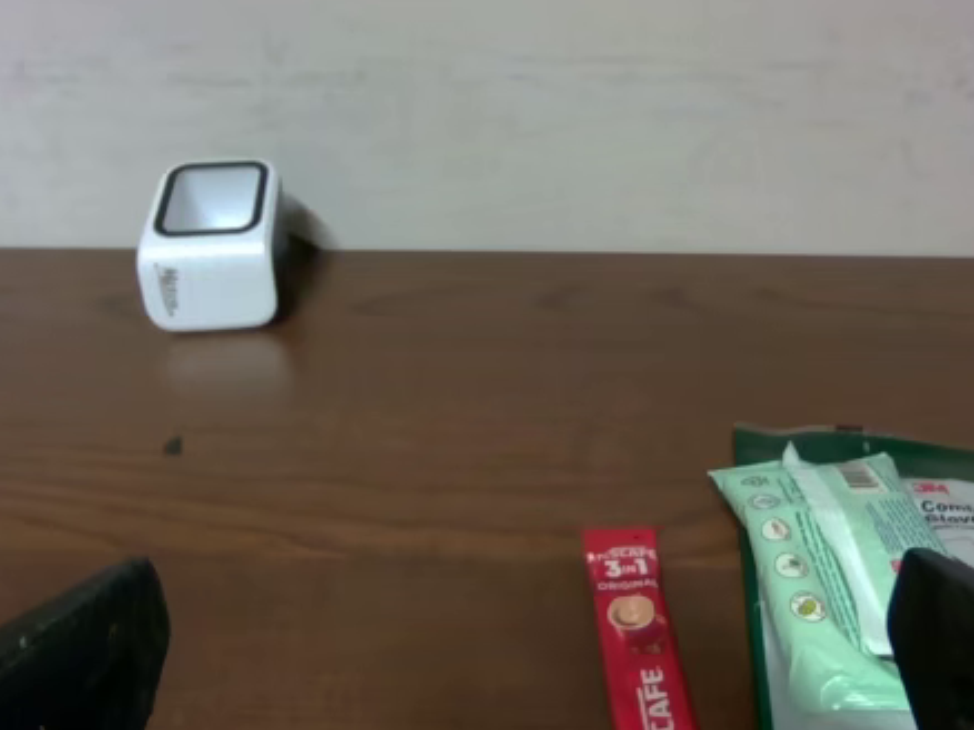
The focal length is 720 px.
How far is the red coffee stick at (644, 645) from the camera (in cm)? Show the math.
Physical span ≈ 2.8 cm
Edge pixels: (601, 655), (673, 639)
Apparent span = √((673 − 601)² + (655 − 639)²) = 74 px
Distance = focal length × physical span ÷ apparent span = 720 × 2.8 ÷ 74 = 27.2 cm
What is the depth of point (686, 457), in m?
0.380
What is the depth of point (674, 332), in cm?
49.1
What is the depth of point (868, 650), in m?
0.252
